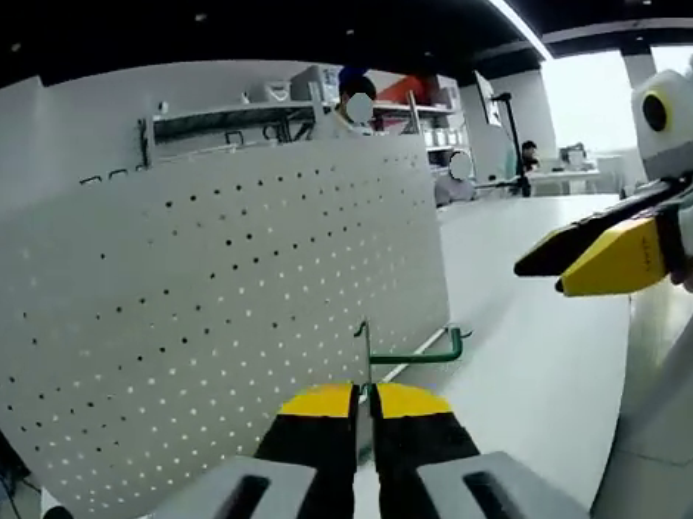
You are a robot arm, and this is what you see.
For this image, determine the depth of the spot at x=471, y=111. 4838 mm.
Next: the spot at x=129, y=298 or the spot at x=443, y=229, which is closer to the camera? The spot at x=129, y=298.
Is it the spot at x=454, y=248 or the spot at x=174, y=322 that's closer to the camera? The spot at x=174, y=322.
how far past the spot at x=242, y=479 is the spot at x=236, y=370, depth-wise 257 mm.
